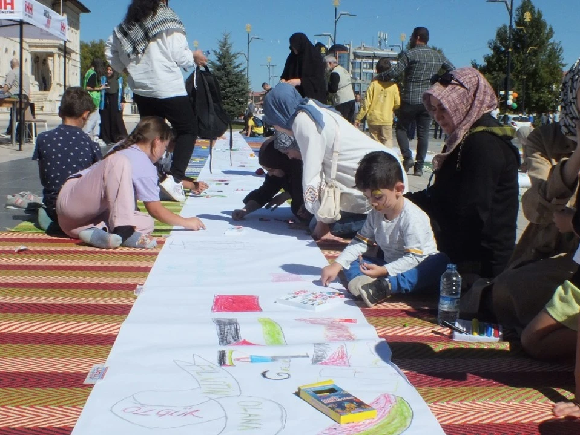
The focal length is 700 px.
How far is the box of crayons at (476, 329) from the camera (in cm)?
282.6
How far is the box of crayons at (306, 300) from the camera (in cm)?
322.5
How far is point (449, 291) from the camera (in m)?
3.068
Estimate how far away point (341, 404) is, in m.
2.062
